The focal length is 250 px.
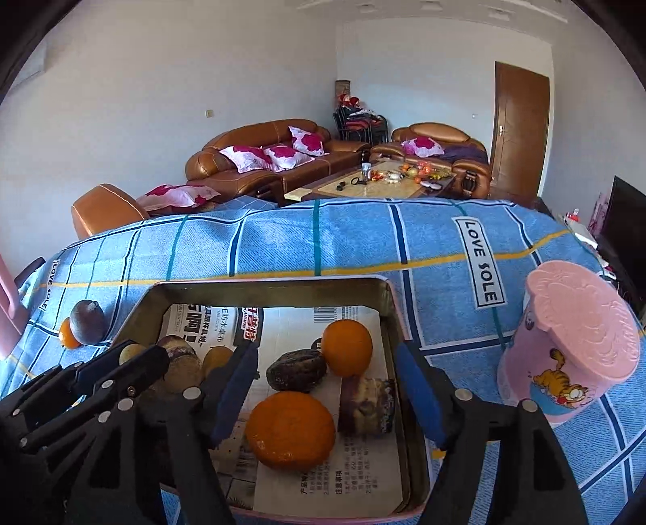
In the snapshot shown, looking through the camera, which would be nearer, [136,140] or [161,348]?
[161,348]

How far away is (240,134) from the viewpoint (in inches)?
84.79

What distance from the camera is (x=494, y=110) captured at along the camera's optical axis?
2.34 meters

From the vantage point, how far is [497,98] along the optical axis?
2.20 metres

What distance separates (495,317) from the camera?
17.9 cm

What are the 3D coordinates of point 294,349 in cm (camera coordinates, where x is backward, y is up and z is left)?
(-17.9, -5.3, 2.4)

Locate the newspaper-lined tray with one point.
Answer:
[391,309]

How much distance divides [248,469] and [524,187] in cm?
432.5

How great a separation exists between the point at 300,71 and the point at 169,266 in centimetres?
374.4

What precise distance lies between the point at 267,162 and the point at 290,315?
213.2cm

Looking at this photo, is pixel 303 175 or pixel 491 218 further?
pixel 303 175

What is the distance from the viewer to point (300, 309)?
0.651 ft

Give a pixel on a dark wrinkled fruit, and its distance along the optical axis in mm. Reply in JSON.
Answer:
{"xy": [296, 370], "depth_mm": 133}

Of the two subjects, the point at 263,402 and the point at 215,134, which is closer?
the point at 263,402

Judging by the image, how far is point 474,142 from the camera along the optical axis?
2.54m

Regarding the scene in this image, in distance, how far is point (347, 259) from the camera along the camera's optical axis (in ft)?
0.71

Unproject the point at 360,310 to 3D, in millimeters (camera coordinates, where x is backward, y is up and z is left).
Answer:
(-194, -26, -28)

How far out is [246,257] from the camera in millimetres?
219

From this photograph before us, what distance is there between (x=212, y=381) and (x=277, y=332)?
11.4 centimetres
